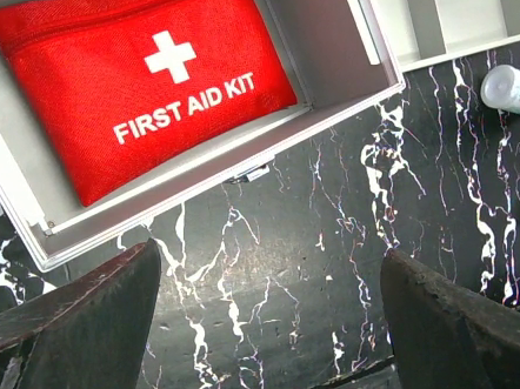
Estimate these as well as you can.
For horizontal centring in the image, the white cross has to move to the right.
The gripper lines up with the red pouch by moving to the left.
